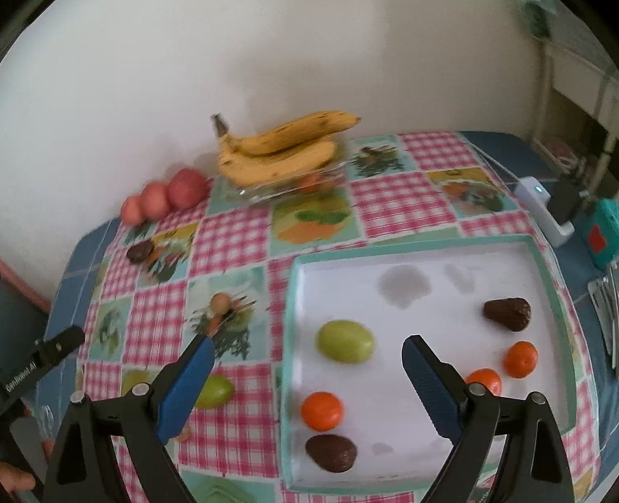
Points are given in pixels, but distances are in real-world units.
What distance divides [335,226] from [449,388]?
10.24 inches

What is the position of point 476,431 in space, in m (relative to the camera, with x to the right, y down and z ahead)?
(0.047, 0.049, 0.044)

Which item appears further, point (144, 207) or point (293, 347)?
point (144, 207)

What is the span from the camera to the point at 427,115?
15.57 inches

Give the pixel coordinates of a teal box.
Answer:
(608,234)

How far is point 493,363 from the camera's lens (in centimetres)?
17.4

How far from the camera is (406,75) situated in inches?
13.33

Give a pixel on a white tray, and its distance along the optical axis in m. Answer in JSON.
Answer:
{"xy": [416, 250], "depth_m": 0.247}

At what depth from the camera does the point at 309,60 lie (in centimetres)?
32.4

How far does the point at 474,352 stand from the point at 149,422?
25.4 centimetres

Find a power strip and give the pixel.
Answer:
[542, 210]

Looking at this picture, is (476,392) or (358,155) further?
(358,155)

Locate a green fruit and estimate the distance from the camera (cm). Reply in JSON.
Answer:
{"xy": [346, 341], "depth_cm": 19.4}

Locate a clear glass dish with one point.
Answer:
(292,185)

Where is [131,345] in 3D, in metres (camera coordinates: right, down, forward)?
(-0.264, 0.134, 0.278)

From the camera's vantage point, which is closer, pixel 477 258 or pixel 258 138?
pixel 477 258

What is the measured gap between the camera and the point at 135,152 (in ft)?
1.35

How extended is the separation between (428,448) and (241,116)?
1.771 ft

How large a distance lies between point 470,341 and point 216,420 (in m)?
0.27

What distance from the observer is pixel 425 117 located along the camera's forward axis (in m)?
0.40

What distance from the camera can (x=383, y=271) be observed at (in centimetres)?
26.1

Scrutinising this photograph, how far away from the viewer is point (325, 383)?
0.680 ft
